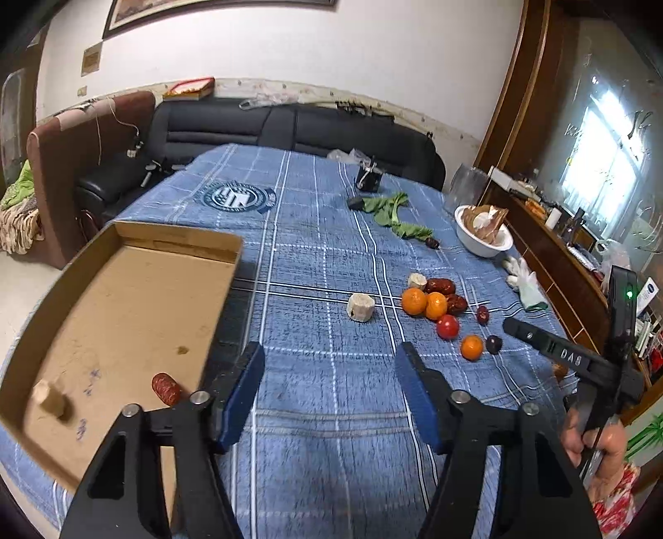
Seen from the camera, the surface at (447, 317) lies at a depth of 0.286m.
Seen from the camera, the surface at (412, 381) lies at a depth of 0.092m.
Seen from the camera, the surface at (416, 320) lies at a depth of 0.308m.
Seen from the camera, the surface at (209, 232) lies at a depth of 0.277m.
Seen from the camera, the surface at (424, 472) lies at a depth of 0.165m.
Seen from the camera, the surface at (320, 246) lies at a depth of 0.370m.
